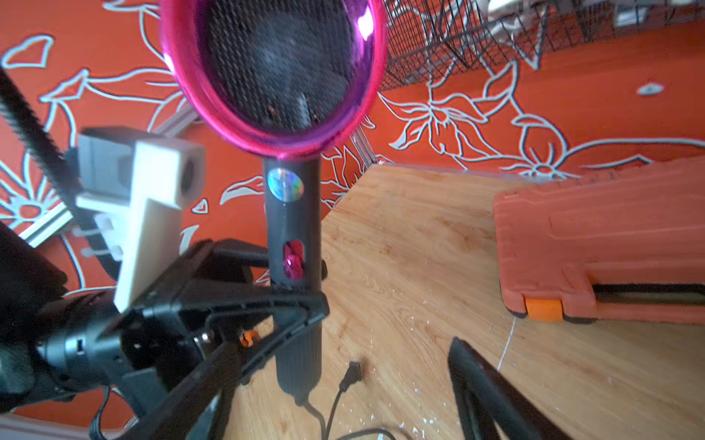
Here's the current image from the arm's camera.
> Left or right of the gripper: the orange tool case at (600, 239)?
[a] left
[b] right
[b] right
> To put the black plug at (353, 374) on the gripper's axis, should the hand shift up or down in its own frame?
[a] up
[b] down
[b] down
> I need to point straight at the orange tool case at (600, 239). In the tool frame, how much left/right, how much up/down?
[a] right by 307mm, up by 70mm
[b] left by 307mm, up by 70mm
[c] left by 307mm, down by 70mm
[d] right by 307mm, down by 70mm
[d] right by 307mm, down by 70mm
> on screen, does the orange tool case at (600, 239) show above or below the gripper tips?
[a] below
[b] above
[b] above
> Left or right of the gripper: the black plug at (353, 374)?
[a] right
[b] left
[a] right
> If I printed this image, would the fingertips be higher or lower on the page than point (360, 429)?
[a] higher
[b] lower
[a] higher
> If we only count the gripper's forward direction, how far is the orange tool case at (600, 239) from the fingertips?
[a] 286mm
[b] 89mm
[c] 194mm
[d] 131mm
[c] 194mm
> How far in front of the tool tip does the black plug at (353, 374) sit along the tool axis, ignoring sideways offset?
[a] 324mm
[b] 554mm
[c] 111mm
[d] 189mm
[d] 189mm
